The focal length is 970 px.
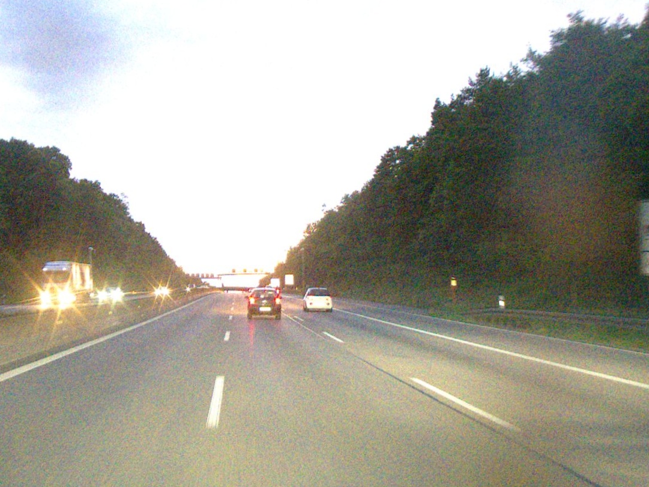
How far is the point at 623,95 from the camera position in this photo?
55.6 metres

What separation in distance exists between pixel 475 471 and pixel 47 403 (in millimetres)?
6372

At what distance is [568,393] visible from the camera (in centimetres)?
1502

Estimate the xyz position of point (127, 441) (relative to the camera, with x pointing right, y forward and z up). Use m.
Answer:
(-1.97, 9.54, -1.88)

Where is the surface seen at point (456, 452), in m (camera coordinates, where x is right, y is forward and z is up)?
(1.26, 9.30, -1.90)

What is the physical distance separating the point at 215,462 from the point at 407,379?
8.91 m

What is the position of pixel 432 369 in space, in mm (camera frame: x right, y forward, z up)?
(2130, 19344, -2374)

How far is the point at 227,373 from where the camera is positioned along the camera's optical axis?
17.4 metres

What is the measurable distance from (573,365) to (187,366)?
8.15 meters

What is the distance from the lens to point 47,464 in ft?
27.0

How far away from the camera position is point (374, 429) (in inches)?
422

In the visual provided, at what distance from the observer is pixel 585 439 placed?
10400mm

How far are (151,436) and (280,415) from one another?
2.10m

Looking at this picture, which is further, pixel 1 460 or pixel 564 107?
pixel 564 107

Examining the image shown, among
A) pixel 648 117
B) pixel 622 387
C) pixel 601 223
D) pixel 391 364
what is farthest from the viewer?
pixel 601 223

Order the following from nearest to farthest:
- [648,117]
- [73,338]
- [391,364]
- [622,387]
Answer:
[622,387] < [391,364] < [73,338] < [648,117]

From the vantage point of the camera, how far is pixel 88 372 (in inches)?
676

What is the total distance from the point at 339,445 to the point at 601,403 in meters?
5.71

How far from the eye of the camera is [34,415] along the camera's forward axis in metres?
11.3

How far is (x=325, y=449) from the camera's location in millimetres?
9246

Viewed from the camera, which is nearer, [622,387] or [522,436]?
[522,436]

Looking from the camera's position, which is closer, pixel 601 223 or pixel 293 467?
pixel 293 467

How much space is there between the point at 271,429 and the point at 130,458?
7.41 ft
